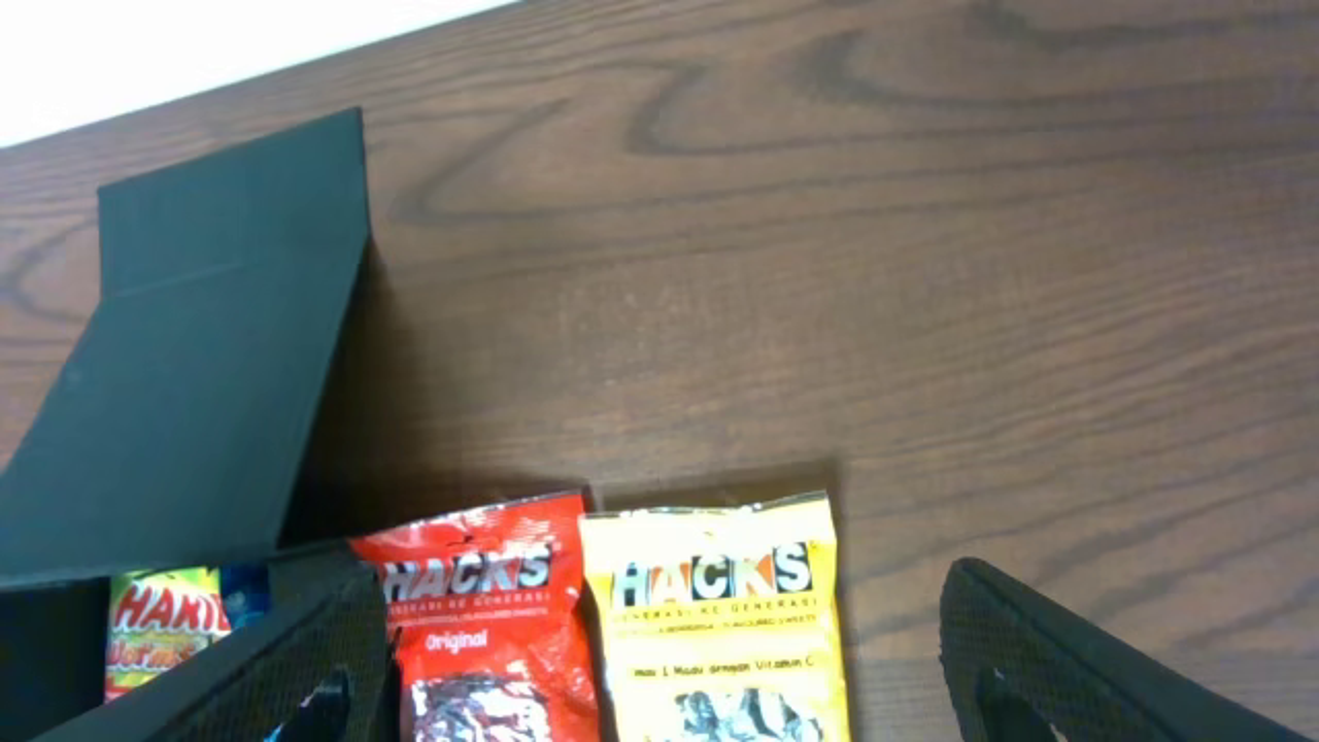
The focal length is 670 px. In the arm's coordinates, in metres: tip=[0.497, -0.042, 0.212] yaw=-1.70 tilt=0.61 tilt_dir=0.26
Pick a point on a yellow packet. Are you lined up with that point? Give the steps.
Yellow packet: pixel (712, 578)
Where the gripper would land if lowered straight down: (773, 508)
Offset right in the image: about -0.027 m
Offset up in the image: about -0.031 m
Image right, in the arm's axes = (cos(yaw), sin(yaw)) = (cos(-1.70), sin(-1.70)) = (-0.129, -0.992)
Image up, in the arm's axes = (-sin(yaw), cos(yaw)) = (0.992, -0.129)
Move = offset right * image right + offset up * image up = -0.027 * (-0.129, -0.992) + (-0.031) * (0.992, -0.129) = (-0.027, 0.031) m
Goal = tip + move = (0.497, -0.042) + (-0.027, 0.031) = (0.470, -0.011) m
Length of the move = sqrt((-0.027)^2 + 0.031^2) = 0.041 m
Lined up (within 0.02 m)? 0.041 >= 0.02, so no
